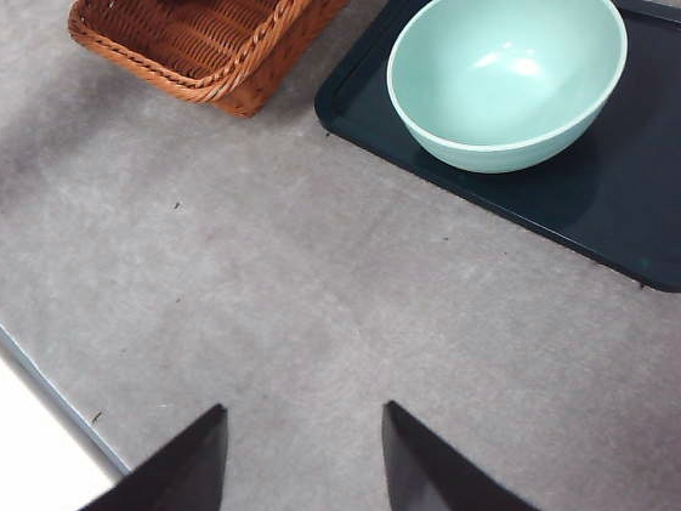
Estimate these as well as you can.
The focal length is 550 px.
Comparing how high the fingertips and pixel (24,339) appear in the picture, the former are lower.
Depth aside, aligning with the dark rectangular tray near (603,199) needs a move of 0.165 meters right and 0.009 meters up.
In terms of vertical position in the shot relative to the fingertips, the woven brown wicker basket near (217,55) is further up.
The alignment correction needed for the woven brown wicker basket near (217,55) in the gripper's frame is 0.068 meters left and 0.088 meters up.
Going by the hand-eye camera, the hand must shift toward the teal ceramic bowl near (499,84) up.
